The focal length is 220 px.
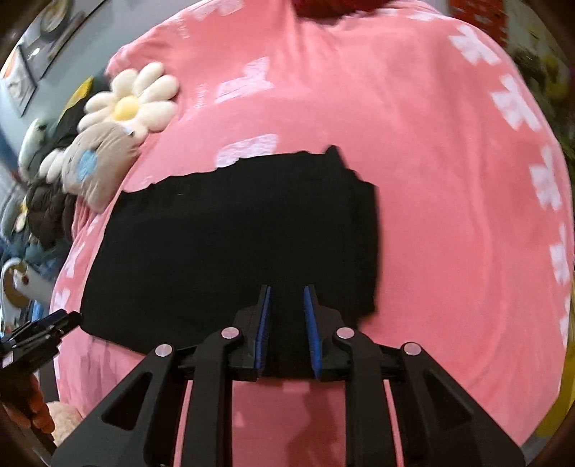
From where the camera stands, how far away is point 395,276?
183 mm

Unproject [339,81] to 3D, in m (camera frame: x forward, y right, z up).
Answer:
(0.475, 0.138, 0.401)

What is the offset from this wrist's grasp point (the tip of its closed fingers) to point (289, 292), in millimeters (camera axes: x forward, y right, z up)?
(50, 1, -13)

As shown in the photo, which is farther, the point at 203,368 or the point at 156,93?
the point at 156,93

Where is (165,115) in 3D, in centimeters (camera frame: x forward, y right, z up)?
(70.1, -48.9, 47.3)

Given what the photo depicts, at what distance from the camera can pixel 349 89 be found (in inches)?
17.36

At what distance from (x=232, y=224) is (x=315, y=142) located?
18.2 centimetres

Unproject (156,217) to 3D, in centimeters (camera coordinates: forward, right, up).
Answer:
(26.8, -18.1, 2.1)

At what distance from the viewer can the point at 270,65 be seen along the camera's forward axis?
62.9 centimetres

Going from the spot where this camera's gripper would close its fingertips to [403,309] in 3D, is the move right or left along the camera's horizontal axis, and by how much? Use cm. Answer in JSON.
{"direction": "right", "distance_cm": 9.9}

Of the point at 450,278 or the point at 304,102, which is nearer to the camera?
the point at 450,278

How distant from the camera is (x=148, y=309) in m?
0.199

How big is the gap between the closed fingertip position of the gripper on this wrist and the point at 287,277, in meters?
0.058

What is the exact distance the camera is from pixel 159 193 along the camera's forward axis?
29.8 centimetres

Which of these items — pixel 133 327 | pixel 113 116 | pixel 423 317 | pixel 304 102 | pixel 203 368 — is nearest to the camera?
pixel 203 368

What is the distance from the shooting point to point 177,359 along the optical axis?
0.224 feet

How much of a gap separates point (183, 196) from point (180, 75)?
2.767ft

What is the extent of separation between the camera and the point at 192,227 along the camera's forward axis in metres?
0.240

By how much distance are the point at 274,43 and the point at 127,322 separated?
0.939m

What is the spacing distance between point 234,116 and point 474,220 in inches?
19.61

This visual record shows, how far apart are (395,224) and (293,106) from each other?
339 mm

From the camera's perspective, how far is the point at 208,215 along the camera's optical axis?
0.802ft

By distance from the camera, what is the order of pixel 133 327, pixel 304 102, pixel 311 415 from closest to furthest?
pixel 311 415 → pixel 133 327 → pixel 304 102

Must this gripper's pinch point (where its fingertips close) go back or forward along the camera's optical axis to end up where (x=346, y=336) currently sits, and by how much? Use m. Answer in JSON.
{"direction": "back", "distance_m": 0.050}

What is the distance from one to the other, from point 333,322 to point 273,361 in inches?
3.61

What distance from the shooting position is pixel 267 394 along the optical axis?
14.4 centimetres

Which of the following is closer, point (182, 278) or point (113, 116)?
point (182, 278)
